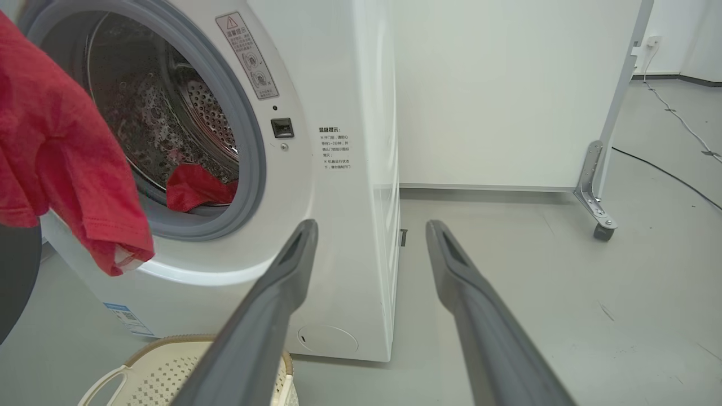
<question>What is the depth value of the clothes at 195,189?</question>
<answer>45.9 centimetres or so.</answer>
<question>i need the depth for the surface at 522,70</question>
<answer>68.5 centimetres.</answer>
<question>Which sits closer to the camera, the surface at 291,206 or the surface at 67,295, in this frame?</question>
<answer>The surface at 291,206 is closest.</answer>
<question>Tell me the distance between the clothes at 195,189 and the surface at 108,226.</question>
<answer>~23.6 centimetres</answer>
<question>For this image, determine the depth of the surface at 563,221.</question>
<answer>I'd say 81.9 centimetres.</answer>
